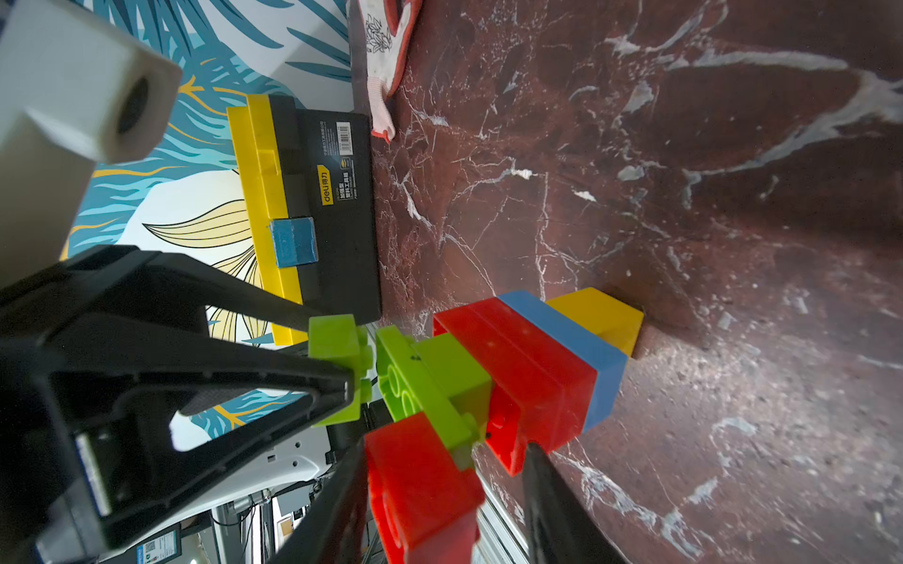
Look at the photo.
so is the lime green lego brick seen at (x=336, y=337) left of the tool tip or what
Return a boolean.

true

how far in front of the tool tip is the lime green lego brick seen at (x=336, y=337), along the approach

About 1.7 in.

